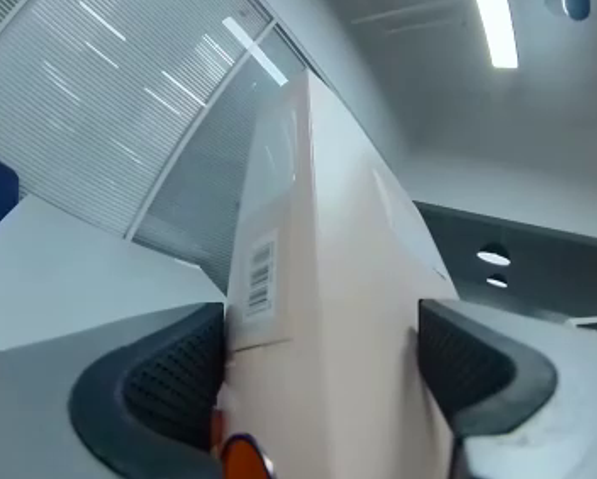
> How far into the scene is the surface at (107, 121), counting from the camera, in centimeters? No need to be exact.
98 centimeters
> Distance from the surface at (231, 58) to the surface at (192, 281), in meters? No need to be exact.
1.24 meters
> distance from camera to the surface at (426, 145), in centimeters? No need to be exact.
255 centimeters
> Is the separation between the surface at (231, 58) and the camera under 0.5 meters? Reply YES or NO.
NO
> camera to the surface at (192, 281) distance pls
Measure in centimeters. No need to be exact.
127 centimeters
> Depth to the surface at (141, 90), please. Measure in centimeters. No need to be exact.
101 centimeters
